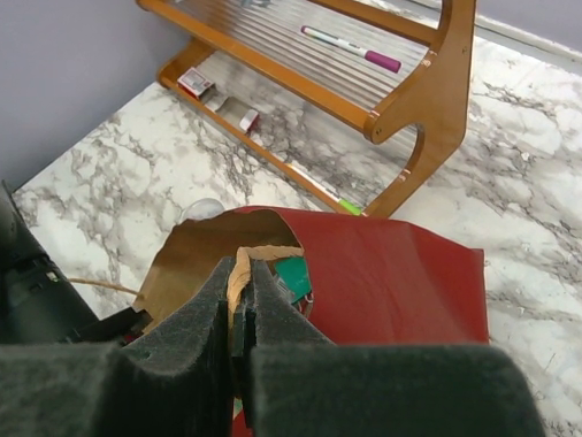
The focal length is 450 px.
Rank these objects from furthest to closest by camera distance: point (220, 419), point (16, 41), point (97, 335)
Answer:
point (16, 41) → point (97, 335) → point (220, 419)

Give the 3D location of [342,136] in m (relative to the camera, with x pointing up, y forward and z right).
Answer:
(0.116, 0.642, 0.071)

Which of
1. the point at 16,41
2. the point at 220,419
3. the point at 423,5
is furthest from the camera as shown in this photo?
the point at 423,5

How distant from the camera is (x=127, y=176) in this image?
716 mm

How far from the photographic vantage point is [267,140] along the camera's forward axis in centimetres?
67.3

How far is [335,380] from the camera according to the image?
0.110 feet

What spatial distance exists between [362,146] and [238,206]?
0.189m

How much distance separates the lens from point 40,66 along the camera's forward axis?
71.8 cm

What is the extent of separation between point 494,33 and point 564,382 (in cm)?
48.8

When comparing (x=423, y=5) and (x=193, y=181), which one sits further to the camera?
(x=423, y=5)

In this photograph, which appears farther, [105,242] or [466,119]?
[105,242]

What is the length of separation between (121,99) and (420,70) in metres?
0.616

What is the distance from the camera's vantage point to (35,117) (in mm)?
763

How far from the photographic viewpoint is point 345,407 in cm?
3.2

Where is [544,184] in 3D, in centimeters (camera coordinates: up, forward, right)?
(3.9, 53.0, 28.8)

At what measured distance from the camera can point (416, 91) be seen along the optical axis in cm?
43.7

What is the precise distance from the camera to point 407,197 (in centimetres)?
56.2

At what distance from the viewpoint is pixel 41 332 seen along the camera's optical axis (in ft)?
0.778

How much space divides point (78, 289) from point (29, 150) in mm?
331

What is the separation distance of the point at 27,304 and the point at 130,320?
5.8 cm

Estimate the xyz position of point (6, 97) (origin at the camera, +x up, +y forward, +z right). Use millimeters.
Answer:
(201, 711, -472)

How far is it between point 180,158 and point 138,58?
25.4 centimetres

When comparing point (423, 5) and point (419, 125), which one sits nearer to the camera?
point (419, 125)
